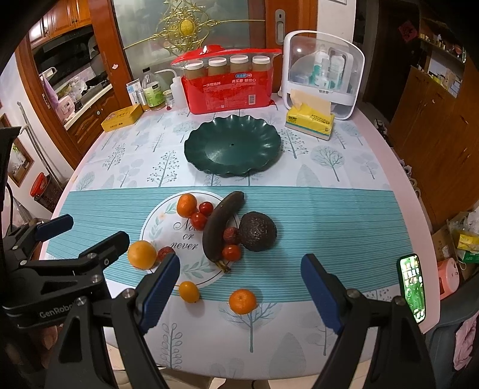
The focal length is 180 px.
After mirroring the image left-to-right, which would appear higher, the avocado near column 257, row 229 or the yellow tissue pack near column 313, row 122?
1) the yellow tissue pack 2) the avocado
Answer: 1)
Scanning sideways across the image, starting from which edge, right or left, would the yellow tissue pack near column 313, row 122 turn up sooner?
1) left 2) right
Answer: 2)
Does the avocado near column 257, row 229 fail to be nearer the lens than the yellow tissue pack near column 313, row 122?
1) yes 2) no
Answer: 2)
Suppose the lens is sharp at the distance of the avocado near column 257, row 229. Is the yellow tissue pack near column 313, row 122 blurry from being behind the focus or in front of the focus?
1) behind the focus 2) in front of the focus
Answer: 1)
